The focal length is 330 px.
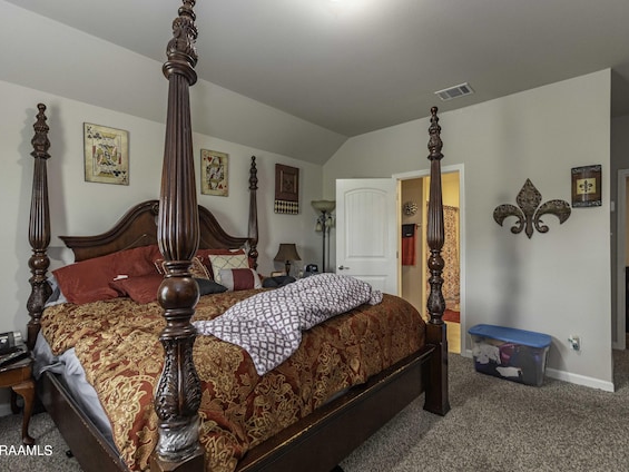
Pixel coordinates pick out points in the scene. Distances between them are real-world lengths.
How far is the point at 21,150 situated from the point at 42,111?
1.19ft

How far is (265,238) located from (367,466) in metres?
2.93

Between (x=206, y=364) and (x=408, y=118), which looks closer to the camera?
(x=206, y=364)

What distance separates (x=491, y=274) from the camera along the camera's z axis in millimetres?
3502

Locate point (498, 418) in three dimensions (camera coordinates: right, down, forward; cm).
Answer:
(131, 130, 238)

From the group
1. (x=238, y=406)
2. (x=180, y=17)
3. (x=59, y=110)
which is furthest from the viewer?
(x=59, y=110)

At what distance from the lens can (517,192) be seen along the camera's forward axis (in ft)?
11.0

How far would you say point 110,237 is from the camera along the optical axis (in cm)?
289

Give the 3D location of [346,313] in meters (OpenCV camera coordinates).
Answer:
(0.19, 0.46, 1.99)

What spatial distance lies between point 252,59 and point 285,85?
0.53m

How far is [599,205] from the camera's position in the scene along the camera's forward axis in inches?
114

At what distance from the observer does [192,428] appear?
3.23 feet

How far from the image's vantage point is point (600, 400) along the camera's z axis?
268 cm

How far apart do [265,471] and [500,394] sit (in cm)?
232

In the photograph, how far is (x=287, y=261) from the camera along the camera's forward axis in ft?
13.9

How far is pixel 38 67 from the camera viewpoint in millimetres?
2426

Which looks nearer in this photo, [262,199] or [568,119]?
[568,119]

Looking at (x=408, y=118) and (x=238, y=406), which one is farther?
(x=408, y=118)

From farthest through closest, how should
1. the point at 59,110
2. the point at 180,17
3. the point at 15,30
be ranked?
the point at 59,110 → the point at 15,30 → the point at 180,17

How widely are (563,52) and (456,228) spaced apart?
471cm

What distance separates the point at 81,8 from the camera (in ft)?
6.80

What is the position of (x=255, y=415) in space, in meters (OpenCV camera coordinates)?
(-0.23, 0.69, 1.26)

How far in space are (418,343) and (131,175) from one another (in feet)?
9.58
